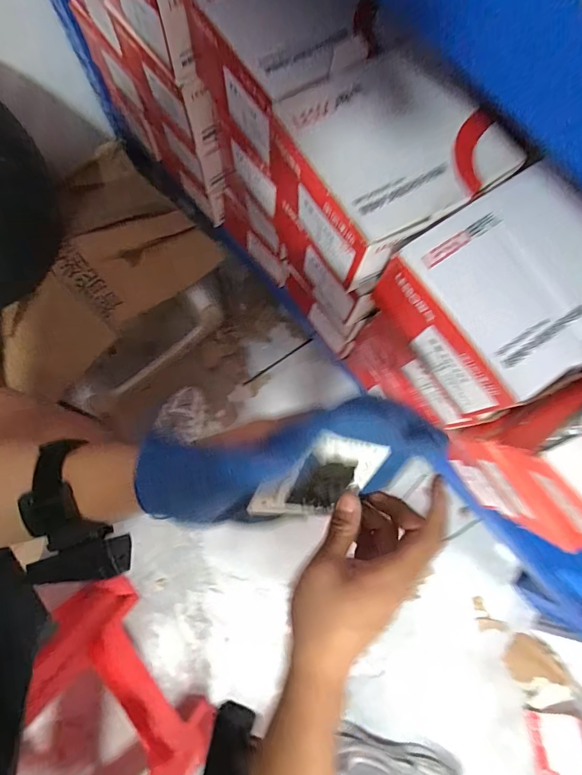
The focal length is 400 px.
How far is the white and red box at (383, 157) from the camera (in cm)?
42.7
